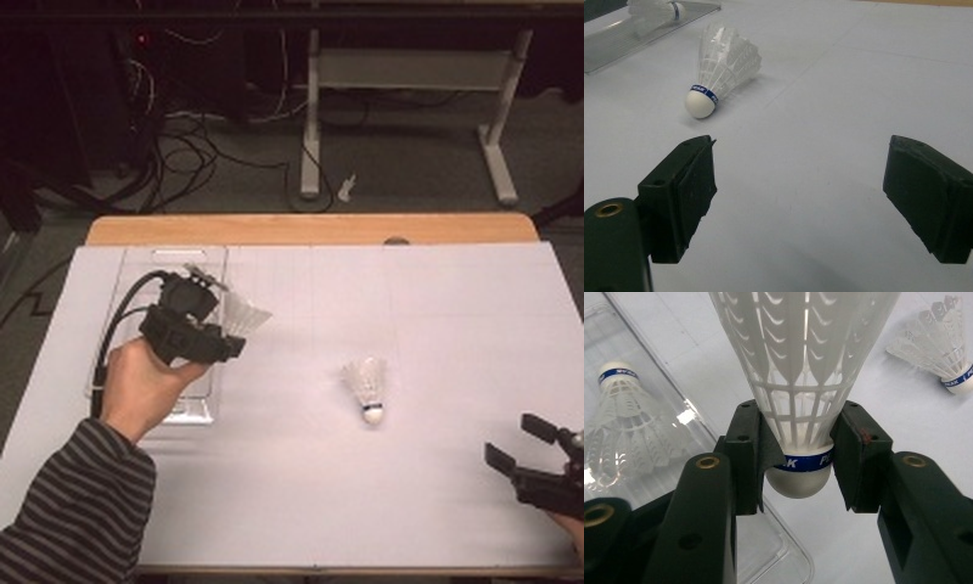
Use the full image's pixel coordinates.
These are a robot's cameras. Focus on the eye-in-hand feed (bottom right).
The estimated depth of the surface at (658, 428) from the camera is 20.0 centimeters.
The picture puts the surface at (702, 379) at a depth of 21.9 centimeters.
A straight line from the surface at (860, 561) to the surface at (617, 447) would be 20.0 centimeters long.
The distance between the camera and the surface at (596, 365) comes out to 21.2 centimeters.
